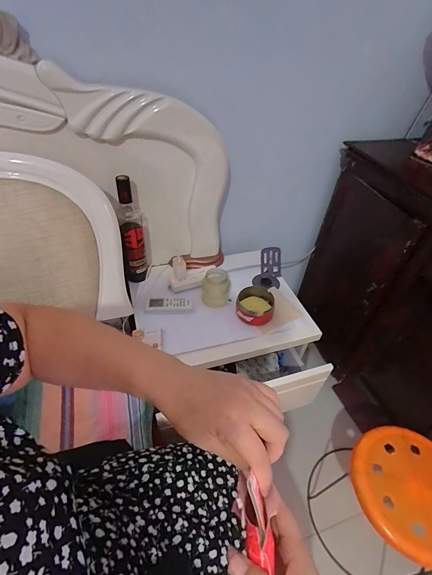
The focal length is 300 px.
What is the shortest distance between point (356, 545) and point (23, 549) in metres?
0.967

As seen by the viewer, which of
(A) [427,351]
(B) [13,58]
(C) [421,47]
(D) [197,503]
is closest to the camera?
(D) [197,503]

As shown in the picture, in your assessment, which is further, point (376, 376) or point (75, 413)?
point (376, 376)

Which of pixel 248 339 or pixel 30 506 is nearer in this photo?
pixel 30 506

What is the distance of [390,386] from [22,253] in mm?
1111

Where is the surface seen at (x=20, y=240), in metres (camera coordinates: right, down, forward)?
(-0.381, -0.091, 0.583)

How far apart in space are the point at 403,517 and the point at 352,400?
1.560ft

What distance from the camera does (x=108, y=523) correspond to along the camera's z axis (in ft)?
1.188

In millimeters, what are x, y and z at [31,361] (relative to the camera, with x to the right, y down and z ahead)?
(-202, 81, 326)

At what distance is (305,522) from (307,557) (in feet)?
2.599

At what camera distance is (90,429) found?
1.927 ft

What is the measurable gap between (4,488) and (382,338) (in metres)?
1.054

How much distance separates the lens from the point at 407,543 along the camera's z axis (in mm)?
642

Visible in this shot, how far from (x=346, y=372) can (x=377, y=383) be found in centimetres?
10.3

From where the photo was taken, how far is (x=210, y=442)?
0.262m

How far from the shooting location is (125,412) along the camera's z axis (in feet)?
1.994

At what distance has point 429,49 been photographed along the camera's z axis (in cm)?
74.8

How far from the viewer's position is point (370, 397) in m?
1.096

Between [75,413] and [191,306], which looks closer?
[75,413]

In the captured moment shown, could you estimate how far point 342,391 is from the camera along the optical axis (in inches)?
45.51

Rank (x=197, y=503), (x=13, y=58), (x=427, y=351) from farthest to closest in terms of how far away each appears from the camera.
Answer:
1. (x=427, y=351)
2. (x=13, y=58)
3. (x=197, y=503)

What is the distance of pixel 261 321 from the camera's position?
772 mm

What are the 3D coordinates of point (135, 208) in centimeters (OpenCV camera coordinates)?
(-19.7, -19.4, 73.3)
